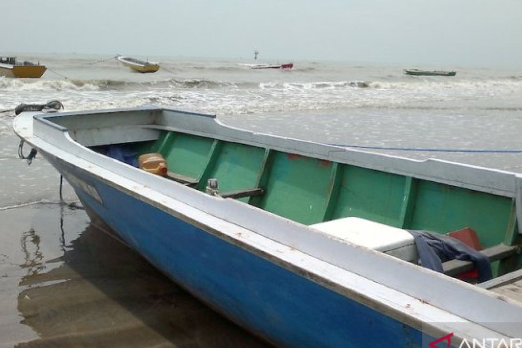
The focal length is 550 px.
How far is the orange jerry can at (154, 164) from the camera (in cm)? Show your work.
Edge pixels: (137, 158), (167, 167)
Real span ~ 36.4 cm
Span in pixels = sqrt((167 - 137)**2 + (167 - 158)**2) = 31 px
Distance from the camera = focal length * real span / span in pixels = 550 * 36.4 / 31 = 645.8 cm
